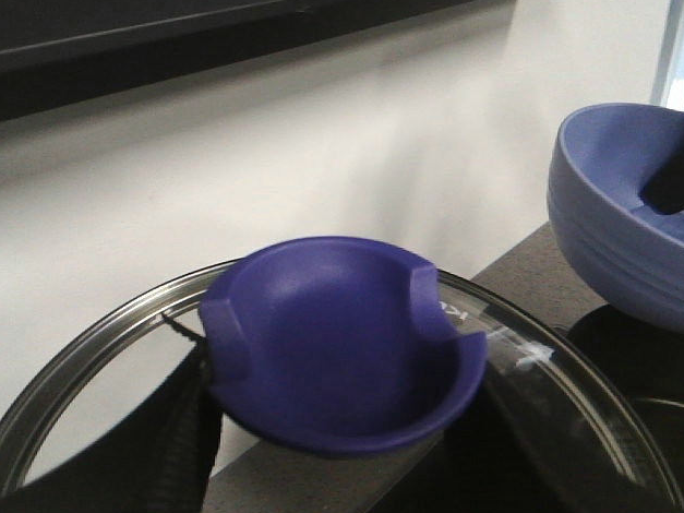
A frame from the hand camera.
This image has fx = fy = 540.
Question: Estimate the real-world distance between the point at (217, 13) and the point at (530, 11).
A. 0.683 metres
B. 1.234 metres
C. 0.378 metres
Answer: C

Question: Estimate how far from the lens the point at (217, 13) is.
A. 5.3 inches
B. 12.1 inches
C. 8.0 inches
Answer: C

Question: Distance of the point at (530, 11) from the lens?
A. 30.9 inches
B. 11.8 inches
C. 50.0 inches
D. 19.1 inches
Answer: D

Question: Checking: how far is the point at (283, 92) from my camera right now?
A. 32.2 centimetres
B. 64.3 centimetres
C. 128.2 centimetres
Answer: A

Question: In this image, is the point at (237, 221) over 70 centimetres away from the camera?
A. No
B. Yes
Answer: A

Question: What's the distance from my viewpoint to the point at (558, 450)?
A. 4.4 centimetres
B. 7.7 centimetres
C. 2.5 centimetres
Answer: B

